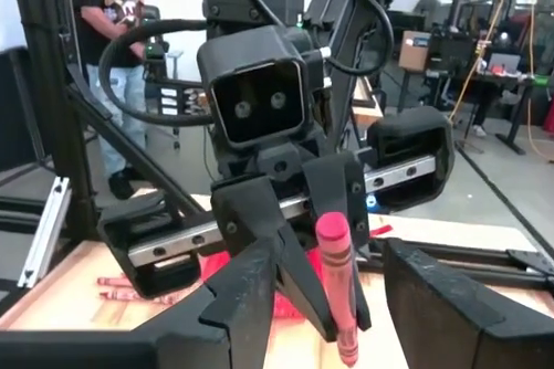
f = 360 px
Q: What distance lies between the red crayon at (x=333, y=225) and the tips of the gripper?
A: 2.0 centimetres
